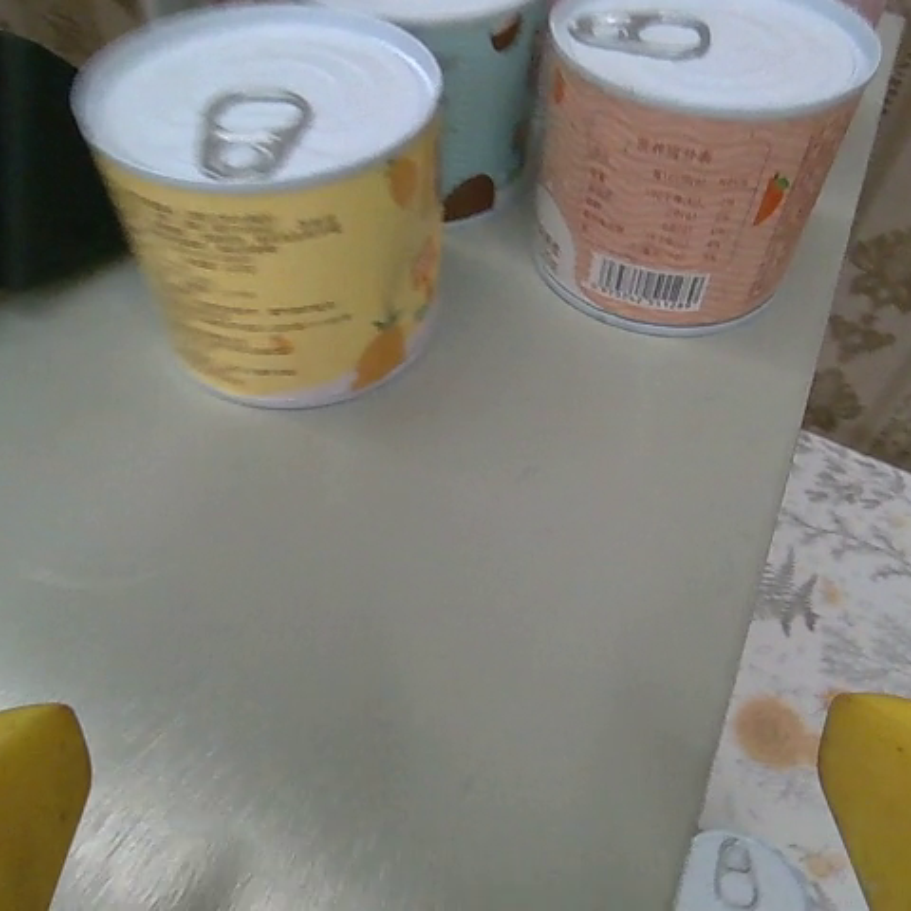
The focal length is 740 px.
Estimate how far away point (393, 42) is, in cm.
16.8
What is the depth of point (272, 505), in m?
0.164
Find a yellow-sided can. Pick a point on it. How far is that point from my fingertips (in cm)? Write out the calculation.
Where the fingertips would meet: at (455, 737), depth ≈ 9.3 cm
Yellow-sided can: at (260, 137), depth ≈ 14.6 cm
Ahead = object depth - fingertip depth = 14.6 - 9.3 = 5.3 cm
Right of the fingertips ≈ -3.8 cm
Down from the fingertips ≈ -9.8 cm
Straight-line distance = √(ahead² + right² + down²) = √(5.3² + (-3.8)² + (-9.8)²) = 11.8 cm
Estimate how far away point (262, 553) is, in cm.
15.7
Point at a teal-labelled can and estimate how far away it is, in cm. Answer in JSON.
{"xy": [484, 42], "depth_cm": 18.4}
